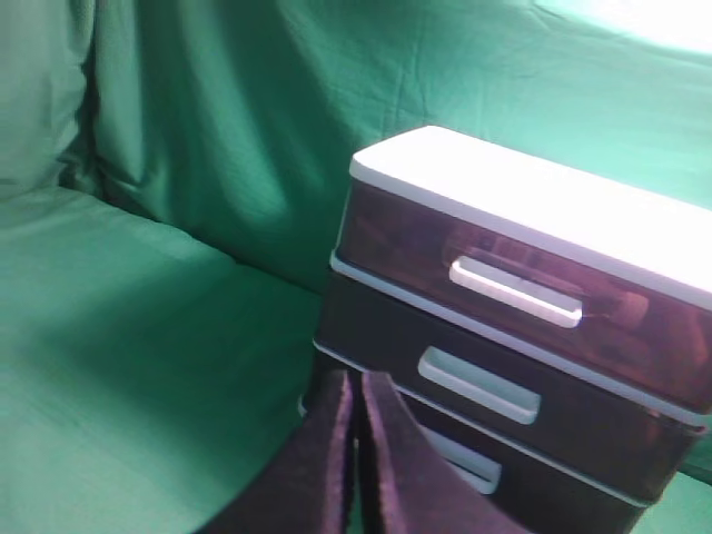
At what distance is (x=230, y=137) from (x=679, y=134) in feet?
1.827

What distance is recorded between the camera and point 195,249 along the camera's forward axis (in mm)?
855

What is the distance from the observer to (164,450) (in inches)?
20.82

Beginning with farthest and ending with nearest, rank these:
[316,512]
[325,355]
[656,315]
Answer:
[325,355] > [656,315] > [316,512]

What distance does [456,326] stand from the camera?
0.477m

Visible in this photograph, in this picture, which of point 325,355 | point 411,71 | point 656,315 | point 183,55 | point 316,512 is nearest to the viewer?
point 316,512

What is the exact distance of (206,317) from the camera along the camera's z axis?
0.718 metres

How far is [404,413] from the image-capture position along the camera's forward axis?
3.75 inches

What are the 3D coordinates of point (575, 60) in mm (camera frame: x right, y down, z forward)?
(224, -192, 568)

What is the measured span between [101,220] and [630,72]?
2.516 feet

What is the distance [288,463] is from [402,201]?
0.390 m

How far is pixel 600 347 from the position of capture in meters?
0.433

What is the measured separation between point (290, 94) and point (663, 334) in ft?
1.699

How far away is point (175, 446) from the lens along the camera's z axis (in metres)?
0.535

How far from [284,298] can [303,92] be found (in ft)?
0.943

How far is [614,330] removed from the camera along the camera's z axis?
426 millimetres

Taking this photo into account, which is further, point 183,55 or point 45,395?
point 183,55

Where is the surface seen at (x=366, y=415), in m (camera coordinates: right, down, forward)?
(0.001, 0.030, 0.097)

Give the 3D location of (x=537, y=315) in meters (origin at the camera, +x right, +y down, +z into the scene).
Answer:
(0.144, 0.055, 0.441)

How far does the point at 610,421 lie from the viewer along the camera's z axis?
44.4 centimetres

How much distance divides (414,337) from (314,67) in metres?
0.381

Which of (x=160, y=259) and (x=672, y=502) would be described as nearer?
(x=672, y=502)

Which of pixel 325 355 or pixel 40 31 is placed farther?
pixel 40 31
